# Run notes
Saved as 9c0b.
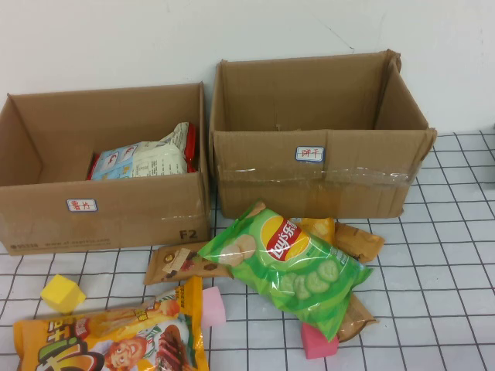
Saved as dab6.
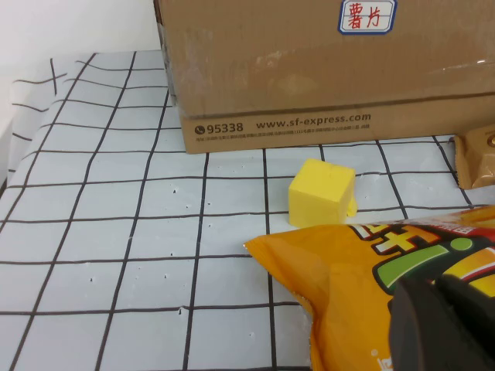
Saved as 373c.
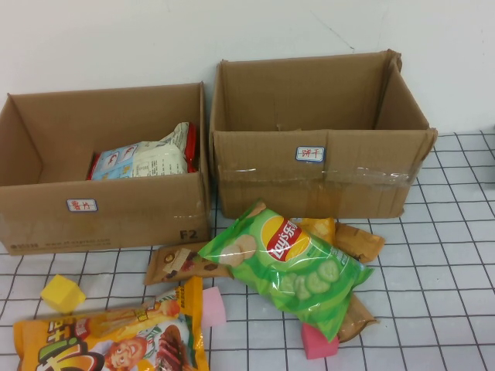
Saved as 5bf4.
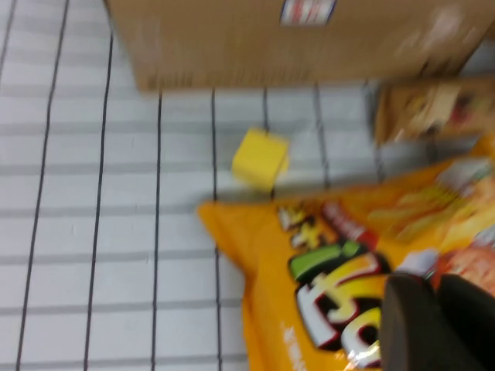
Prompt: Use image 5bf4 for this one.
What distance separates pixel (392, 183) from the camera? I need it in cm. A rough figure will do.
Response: 38 cm.

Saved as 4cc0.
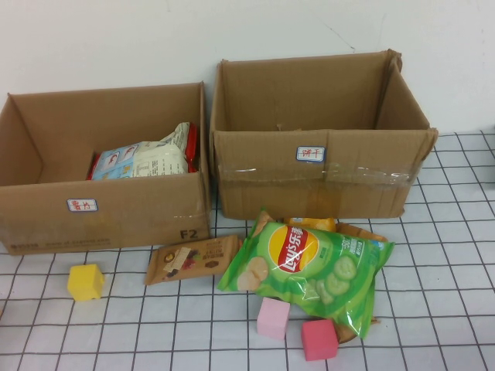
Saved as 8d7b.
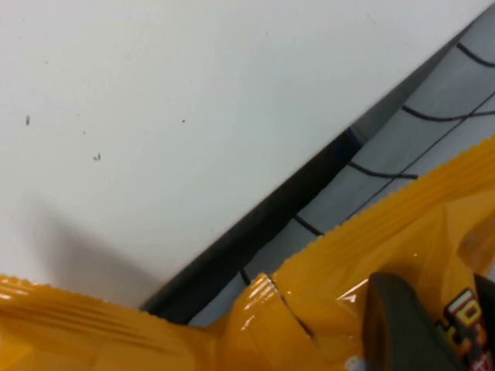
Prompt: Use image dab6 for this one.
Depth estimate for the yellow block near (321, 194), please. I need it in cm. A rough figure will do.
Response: 30 cm.

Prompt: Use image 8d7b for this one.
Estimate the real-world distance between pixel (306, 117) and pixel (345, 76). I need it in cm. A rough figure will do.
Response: 2 cm.

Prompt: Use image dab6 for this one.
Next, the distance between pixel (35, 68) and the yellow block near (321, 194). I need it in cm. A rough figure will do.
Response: 42 cm.

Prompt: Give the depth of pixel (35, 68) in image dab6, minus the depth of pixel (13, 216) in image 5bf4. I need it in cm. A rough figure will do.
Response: 17 cm.

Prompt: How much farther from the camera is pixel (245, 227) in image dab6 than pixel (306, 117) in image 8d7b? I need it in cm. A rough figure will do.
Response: 16 cm.

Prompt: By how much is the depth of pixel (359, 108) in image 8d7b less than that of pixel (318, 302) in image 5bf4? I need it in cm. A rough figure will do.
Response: 12 cm.

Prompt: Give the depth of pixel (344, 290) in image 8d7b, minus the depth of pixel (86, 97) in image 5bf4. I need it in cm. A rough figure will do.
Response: -32 cm.

